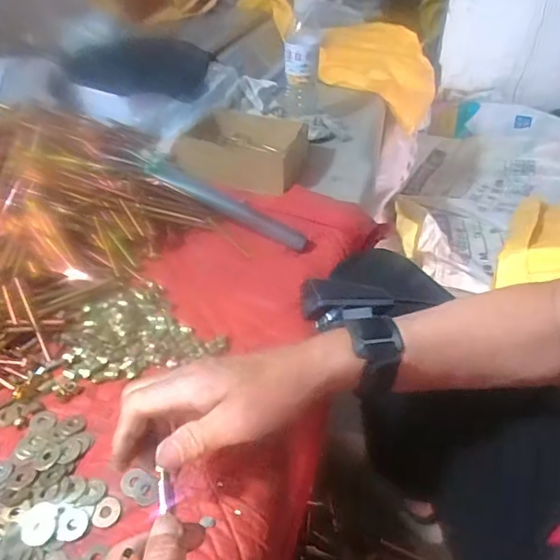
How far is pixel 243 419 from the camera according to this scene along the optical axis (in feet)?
0.96

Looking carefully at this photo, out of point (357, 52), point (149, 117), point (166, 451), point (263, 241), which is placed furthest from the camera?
point (357, 52)

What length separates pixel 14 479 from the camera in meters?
0.39

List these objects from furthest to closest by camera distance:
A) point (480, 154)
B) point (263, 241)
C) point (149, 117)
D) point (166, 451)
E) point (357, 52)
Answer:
point (480, 154), point (357, 52), point (149, 117), point (263, 241), point (166, 451)

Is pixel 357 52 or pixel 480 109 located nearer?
pixel 357 52

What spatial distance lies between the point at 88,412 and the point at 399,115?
98.9cm

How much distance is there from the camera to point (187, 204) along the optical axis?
2.204 ft

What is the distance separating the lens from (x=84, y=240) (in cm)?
60.2

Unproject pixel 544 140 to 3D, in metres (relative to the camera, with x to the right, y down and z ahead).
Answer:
(0.794, -0.420, 1.451)

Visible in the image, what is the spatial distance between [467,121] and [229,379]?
1659mm

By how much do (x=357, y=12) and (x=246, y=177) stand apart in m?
2.04

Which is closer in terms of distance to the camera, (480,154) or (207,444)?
(207,444)

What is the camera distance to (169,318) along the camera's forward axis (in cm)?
52.6

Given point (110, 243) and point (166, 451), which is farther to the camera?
point (110, 243)

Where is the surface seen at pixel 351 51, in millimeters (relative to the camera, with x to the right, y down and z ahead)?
(187, -596, 1246)

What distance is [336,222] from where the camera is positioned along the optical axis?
66.3 centimetres

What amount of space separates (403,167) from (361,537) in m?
0.89

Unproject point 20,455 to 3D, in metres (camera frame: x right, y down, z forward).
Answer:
(-0.220, 0.148, 0.404)

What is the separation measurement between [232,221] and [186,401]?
0.40 meters

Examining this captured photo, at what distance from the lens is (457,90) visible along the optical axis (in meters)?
1.80

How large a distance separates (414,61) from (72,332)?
112.5 centimetres

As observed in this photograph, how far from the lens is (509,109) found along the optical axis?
5.506ft

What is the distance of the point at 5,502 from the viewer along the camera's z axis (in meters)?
0.37
